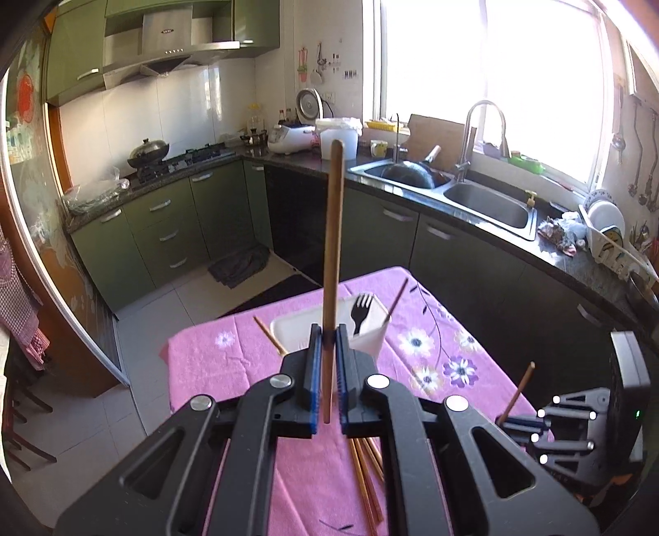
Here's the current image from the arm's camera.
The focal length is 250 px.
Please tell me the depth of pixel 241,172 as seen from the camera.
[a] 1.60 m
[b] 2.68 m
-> [a] 1.60 m
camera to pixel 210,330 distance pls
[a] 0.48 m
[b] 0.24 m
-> [a] 0.48 m
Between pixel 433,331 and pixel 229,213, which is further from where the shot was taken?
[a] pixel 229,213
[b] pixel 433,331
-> [a] pixel 229,213
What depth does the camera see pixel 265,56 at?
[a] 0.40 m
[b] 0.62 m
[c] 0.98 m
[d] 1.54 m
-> [d] 1.54 m
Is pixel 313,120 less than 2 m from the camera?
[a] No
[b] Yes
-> [b] Yes
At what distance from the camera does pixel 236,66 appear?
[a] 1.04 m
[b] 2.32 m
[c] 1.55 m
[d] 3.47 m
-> [c] 1.55 m
